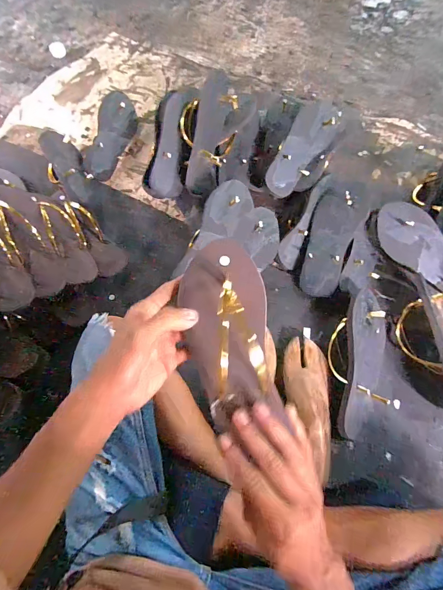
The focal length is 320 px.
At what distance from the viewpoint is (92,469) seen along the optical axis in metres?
0.440

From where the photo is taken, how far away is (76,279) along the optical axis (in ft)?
2.330

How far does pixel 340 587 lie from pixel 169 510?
22.1cm

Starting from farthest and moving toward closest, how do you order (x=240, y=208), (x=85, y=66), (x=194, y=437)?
(x=85, y=66) > (x=240, y=208) > (x=194, y=437)

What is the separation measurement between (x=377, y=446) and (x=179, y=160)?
2.199ft

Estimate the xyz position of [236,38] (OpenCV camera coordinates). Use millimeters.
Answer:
(48, -811, 1002)

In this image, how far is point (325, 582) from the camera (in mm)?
310

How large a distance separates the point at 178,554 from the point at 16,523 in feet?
0.699

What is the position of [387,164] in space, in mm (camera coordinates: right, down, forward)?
(411, -322, 786)

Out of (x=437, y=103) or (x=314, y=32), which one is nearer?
(x=437, y=103)

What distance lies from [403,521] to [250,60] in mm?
1166

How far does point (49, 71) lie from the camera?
98.9 centimetres

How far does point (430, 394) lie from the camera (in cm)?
56.6

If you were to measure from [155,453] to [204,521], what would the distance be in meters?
0.108

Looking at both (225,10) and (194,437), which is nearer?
(194,437)

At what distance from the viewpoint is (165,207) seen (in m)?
0.798

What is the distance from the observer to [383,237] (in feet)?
2.158

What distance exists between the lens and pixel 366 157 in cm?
79.8

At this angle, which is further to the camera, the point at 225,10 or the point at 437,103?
the point at 225,10

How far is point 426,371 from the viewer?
22.47 inches

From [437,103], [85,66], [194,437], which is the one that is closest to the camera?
[194,437]

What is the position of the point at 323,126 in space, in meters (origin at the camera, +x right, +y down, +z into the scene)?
(0.229, -0.378, 0.712)

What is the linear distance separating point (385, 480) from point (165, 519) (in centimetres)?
36.2
